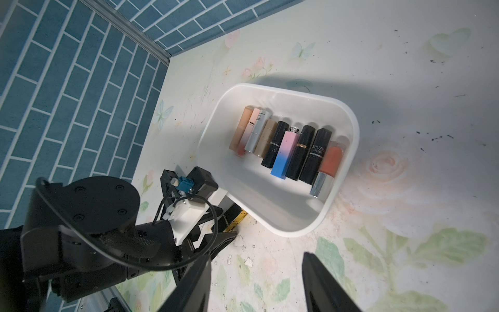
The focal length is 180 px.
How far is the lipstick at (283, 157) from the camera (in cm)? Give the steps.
True size ≈ 8.0 cm
Opposite edges: (277, 176), (294, 127)
Size in the image = √((294 - 277)² + (176 - 127)²) = 52 px
Distance from the camera = focal length × true size / size in the image = 180 × 8.0 / 52 = 27.7 cm
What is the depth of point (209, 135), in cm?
33.6
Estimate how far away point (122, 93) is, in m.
0.60
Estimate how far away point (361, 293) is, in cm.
20.1
